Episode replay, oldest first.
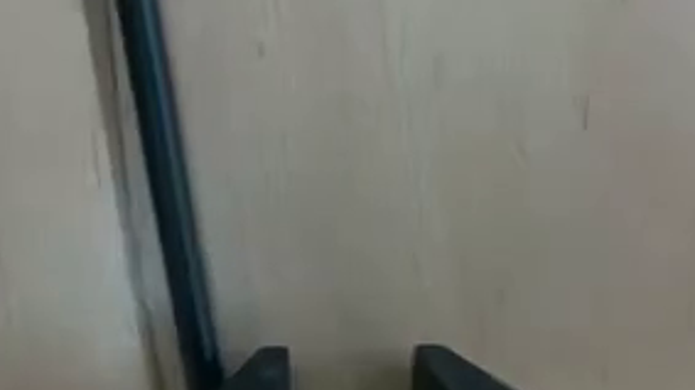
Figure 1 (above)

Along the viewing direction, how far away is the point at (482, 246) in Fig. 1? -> Seen from the camera, the point at (482, 246) in Fig. 1 lies at a depth of 111 mm.
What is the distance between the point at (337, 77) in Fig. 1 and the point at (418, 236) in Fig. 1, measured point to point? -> The distance from the point at (337, 77) in Fig. 1 to the point at (418, 236) in Fig. 1 is 25 mm.
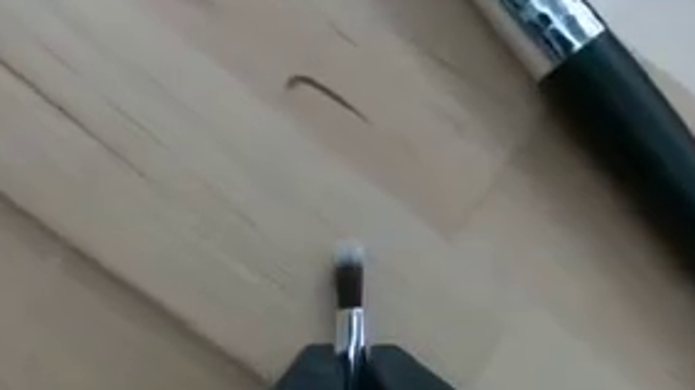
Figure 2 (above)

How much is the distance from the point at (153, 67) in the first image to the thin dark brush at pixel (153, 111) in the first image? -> The point at (153, 67) in the first image and the thin dark brush at pixel (153, 111) in the first image are 6 mm apart.
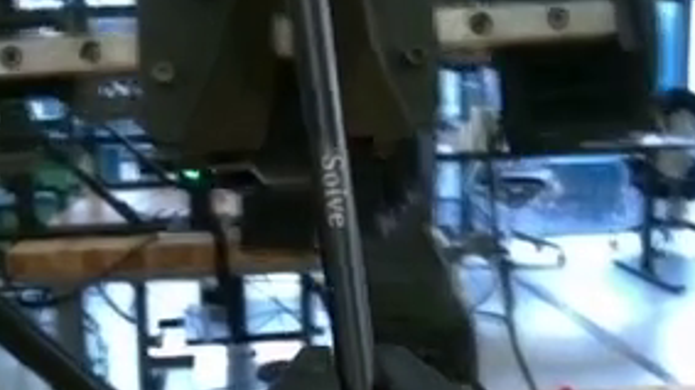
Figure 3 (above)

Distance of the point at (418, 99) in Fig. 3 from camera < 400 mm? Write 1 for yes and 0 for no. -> 1
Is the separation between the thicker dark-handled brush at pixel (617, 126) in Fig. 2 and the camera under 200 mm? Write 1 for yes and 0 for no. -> 1
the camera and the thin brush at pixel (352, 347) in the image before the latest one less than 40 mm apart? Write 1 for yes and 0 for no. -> 0
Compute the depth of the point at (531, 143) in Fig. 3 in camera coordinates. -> The distance between the lens and the point at (531, 143) in Fig. 3 is 205 mm.
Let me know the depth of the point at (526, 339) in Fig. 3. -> The depth of the point at (526, 339) in Fig. 3 is 3319 mm.
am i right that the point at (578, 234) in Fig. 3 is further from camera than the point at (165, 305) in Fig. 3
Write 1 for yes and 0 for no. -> 1
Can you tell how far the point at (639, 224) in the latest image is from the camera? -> From the lens, the point at (639, 224) in the latest image is about 4679 mm away.
